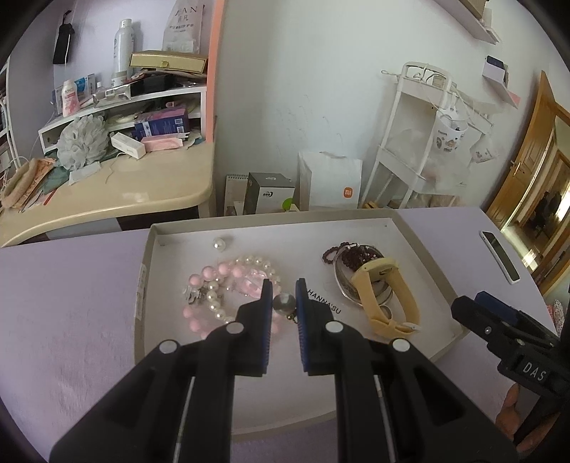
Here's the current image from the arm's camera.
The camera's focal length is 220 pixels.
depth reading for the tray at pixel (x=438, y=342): 16.2 cm
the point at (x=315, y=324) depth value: 7.8 cm
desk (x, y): (x=135, y=196)
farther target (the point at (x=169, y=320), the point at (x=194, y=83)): The point at (x=194, y=83)
